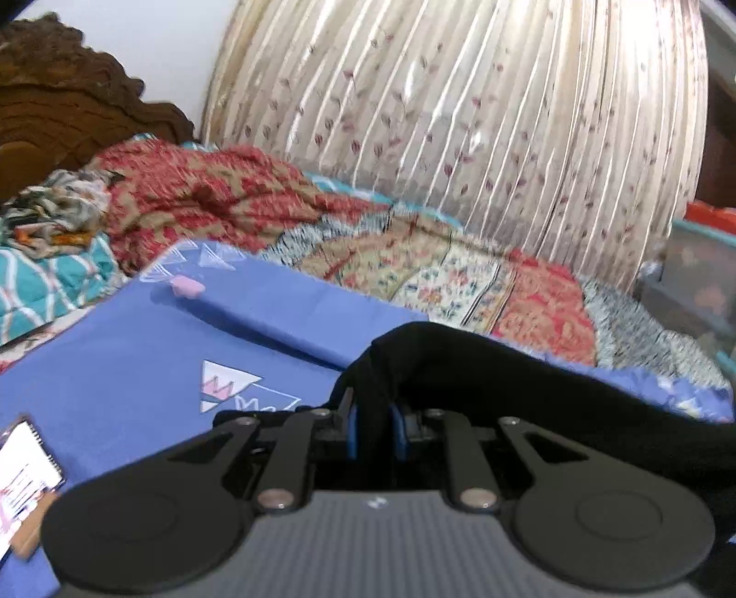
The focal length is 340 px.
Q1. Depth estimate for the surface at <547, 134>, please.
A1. 104 centimetres

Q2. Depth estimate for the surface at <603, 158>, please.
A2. 103 centimetres

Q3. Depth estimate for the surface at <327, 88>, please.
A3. 109 centimetres

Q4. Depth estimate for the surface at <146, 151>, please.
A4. 69 centimetres

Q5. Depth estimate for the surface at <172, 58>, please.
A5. 80 centimetres

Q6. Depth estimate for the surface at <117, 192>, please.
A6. 55 centimetres

